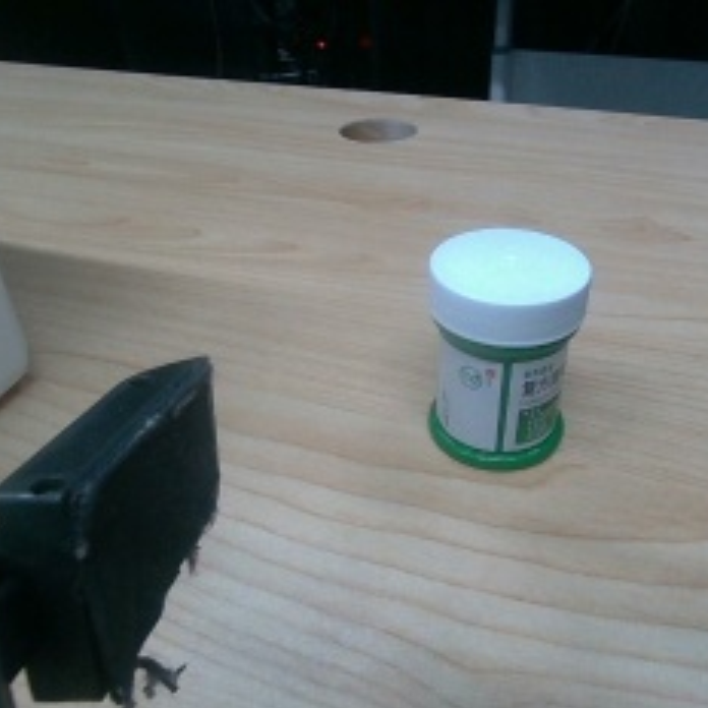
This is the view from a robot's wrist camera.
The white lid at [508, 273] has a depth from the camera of 6 in.
